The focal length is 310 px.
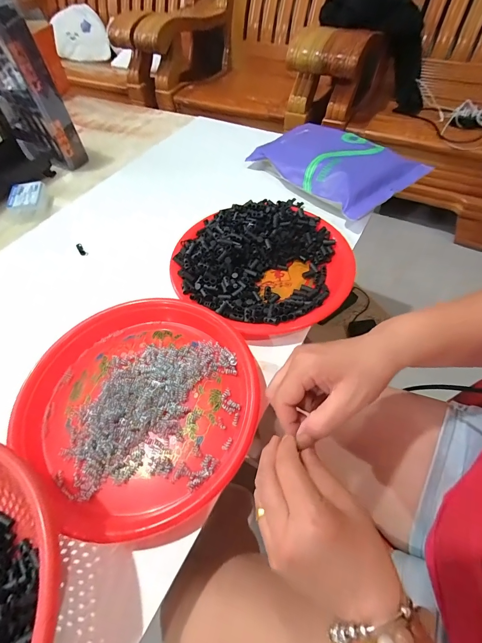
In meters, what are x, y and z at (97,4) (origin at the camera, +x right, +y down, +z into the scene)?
(-0.829, -1.825, 1.787)

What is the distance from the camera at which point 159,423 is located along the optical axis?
333 millimetres

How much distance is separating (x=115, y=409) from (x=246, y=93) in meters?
1.727

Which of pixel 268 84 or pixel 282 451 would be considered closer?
pixel 282 451

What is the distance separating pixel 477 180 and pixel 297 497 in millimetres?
1298

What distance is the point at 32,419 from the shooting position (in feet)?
1.102

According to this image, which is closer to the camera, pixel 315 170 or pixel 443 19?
pixel 315 170

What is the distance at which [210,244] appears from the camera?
1.478 ft

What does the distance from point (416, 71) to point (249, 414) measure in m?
1.787

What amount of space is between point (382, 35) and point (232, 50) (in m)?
0.707

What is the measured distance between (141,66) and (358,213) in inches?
51.05

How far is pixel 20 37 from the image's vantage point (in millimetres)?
531

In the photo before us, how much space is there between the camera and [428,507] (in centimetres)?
34.9

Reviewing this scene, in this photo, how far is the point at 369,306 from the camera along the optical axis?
37.45 inches

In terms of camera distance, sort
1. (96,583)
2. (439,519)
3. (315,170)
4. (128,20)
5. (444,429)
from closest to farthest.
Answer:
(96,583) → (439,519) → (444,429) → (315,170) → (128,20)

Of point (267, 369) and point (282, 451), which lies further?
point (267, 369)

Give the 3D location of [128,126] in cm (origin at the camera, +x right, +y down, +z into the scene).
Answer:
(-30.3, -52.5, 83.5)

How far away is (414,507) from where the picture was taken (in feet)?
1.171

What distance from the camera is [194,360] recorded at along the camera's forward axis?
0.370 meters

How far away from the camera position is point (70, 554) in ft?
0.900

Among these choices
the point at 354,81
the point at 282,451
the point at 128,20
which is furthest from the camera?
the point at 128,20

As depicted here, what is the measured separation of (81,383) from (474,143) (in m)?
1.348

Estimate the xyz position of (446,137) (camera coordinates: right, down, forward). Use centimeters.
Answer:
(70.5, -62.9, 106.5)
